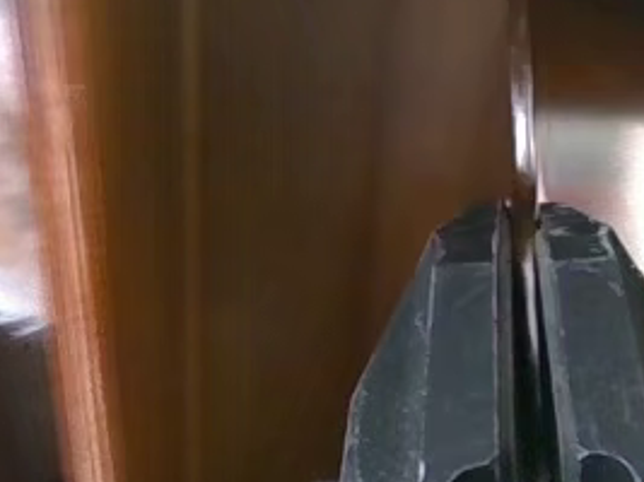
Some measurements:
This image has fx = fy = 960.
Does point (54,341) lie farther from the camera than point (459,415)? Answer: yes
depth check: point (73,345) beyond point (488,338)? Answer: yes
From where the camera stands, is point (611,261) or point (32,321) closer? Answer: point (611,261)
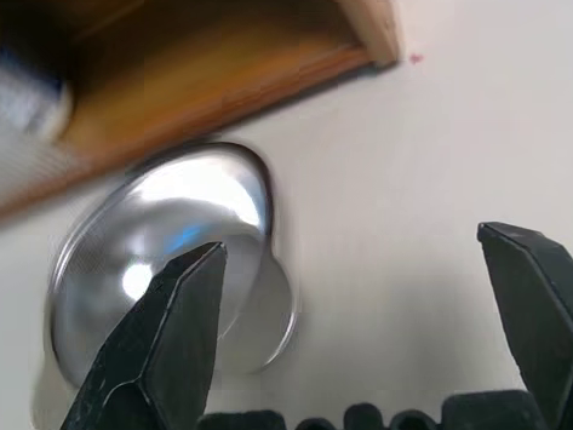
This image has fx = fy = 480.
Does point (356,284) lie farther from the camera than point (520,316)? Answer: yes
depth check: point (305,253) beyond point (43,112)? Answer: no
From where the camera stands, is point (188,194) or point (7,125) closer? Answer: point (188,194)
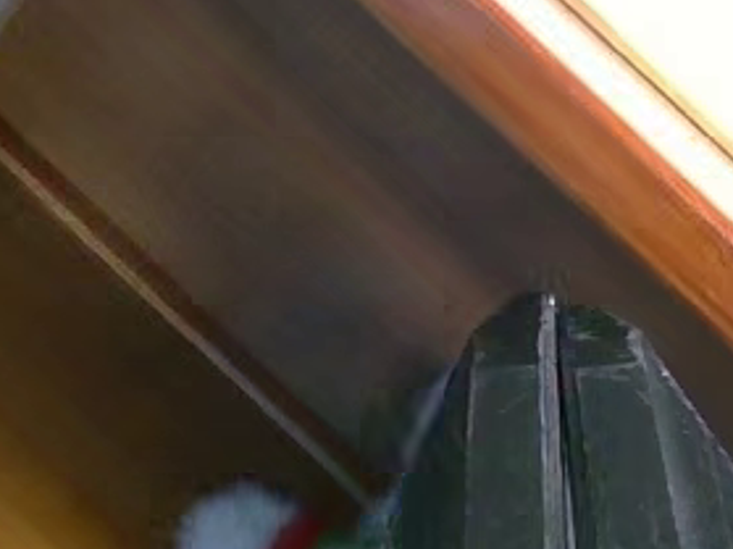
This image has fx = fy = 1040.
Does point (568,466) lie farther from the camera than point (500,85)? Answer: no
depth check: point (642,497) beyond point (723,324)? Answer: no
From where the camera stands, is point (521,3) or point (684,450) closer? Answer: point (684,450)
